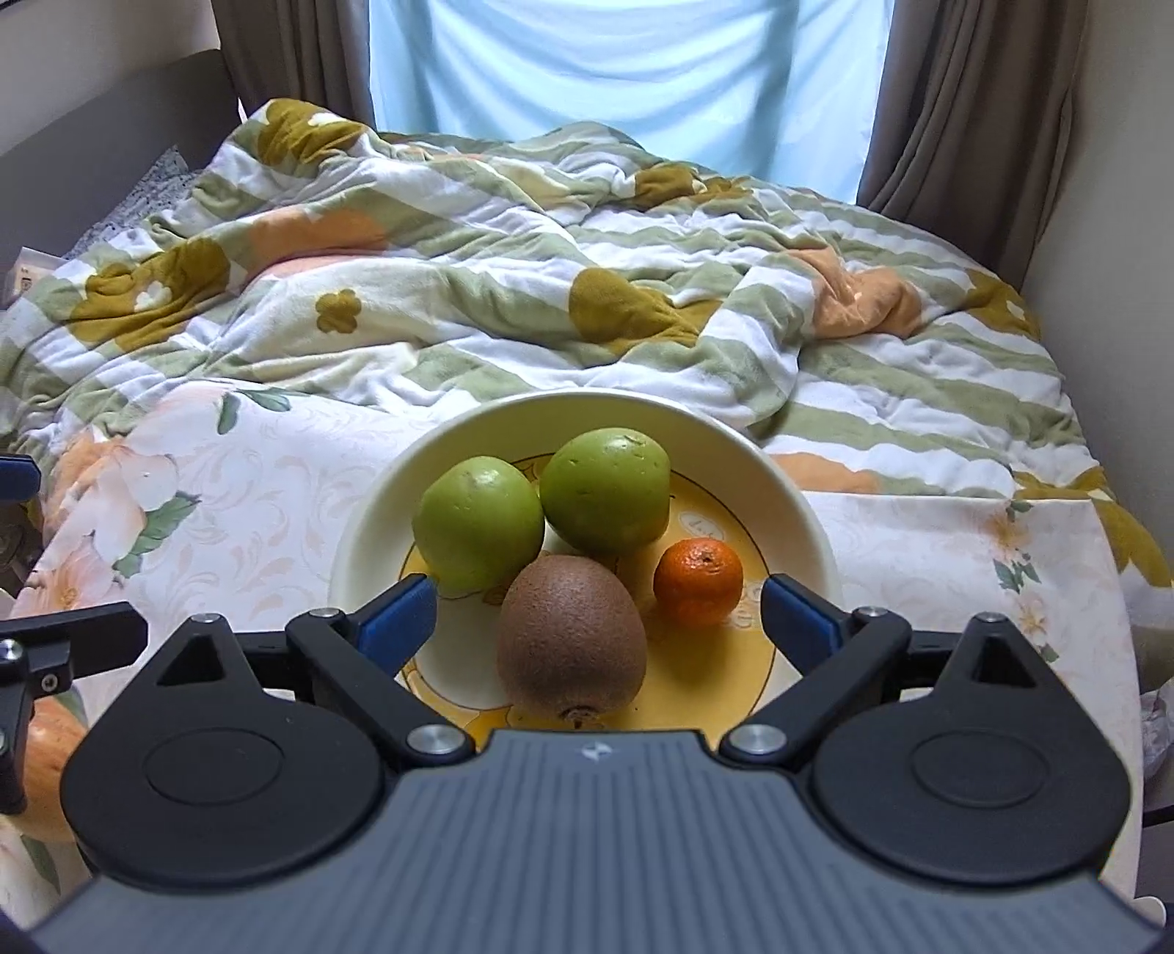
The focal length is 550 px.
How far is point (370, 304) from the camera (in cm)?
61.7
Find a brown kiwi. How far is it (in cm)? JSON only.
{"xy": [572, 647], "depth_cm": 16.7}
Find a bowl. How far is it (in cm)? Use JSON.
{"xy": [711, 677], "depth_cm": 19.7}
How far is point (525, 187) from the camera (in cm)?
84.6
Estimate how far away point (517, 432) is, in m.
0.256
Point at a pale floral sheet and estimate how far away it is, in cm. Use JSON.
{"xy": [210, 508], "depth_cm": 24.4}
